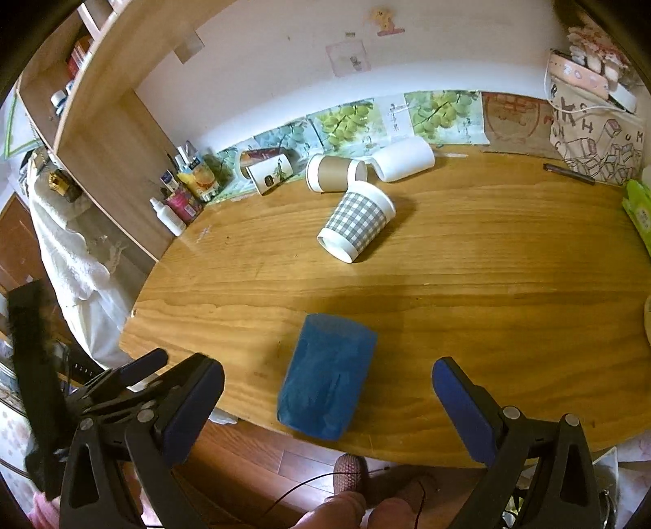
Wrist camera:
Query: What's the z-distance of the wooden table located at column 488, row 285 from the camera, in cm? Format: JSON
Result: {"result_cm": 23.1}
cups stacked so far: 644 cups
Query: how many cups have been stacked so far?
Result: 644 cups
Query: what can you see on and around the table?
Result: there are several cups, a black pen, some bottles, a printed fabric bag and a wooden shelf.
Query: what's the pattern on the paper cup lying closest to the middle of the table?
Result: it has a grey and white checked pattern.
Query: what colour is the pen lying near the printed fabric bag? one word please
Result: black
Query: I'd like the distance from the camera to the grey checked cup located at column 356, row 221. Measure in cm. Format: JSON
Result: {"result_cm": 27.7}
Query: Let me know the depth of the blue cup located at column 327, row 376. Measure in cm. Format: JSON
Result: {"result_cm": 19.5}
